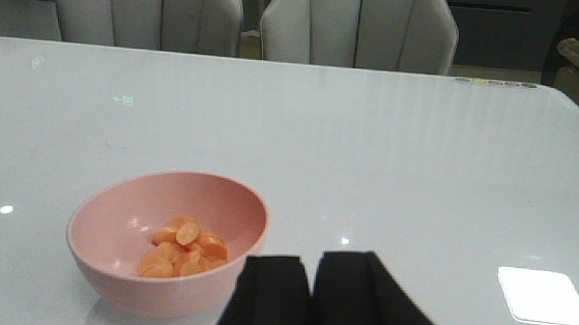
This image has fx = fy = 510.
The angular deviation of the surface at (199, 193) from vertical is 31°.
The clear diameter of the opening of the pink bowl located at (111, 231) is 0.127m.
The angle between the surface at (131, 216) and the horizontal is 65°.
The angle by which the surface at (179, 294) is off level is 80°.
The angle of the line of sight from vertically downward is 63°.
